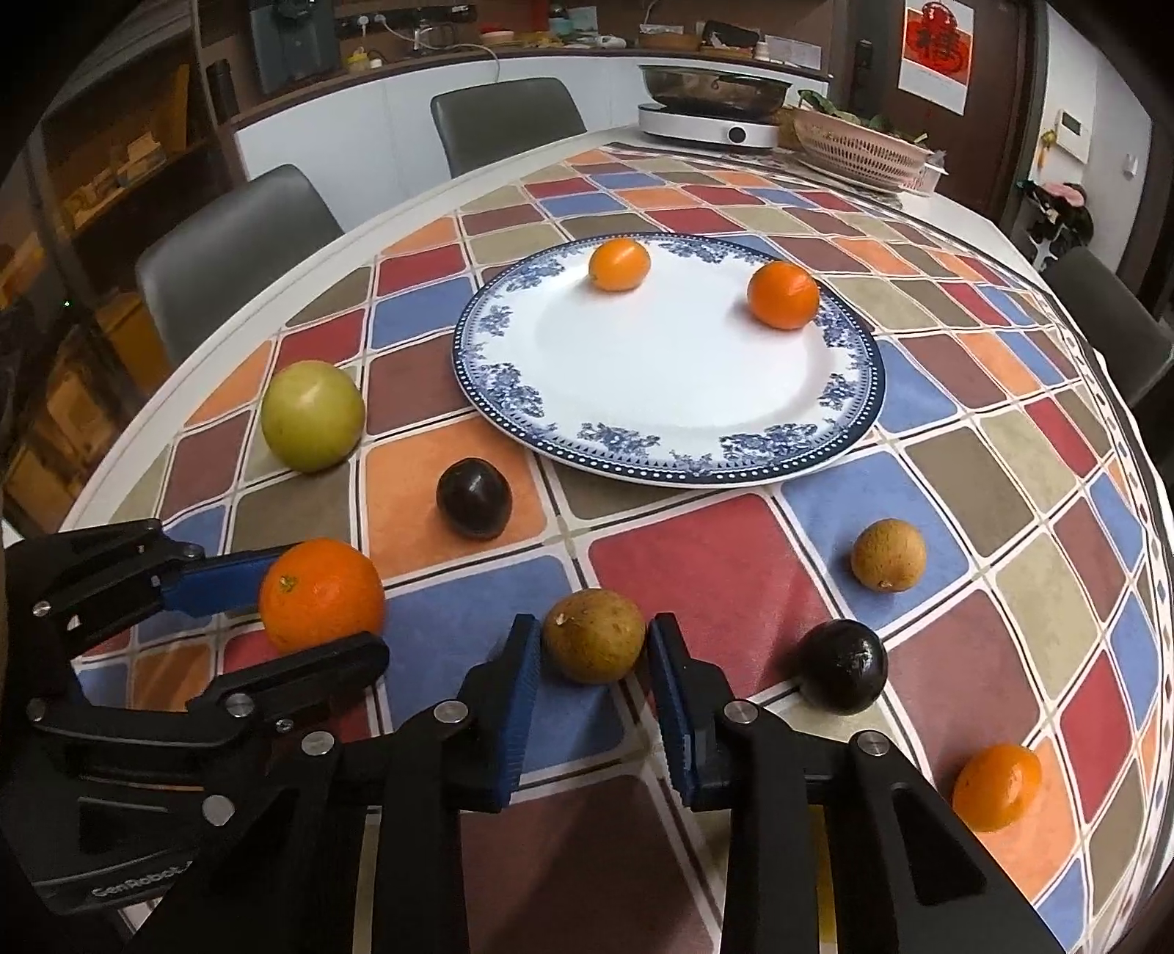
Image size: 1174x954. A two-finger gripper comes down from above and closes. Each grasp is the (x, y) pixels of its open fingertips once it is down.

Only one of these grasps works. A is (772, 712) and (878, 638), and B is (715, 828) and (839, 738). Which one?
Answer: A

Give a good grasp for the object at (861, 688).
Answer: [[735, 732], [903, 623]]

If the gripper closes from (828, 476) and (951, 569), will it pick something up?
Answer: No

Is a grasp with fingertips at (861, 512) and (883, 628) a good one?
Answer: Yes

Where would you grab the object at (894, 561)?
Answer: [[810, 517], [941, 616]]

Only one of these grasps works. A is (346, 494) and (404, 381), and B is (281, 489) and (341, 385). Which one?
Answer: B

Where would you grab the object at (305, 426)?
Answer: [[269, 481], [373, 386]]

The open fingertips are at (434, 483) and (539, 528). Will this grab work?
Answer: Yes

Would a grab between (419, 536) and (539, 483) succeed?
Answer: Yes

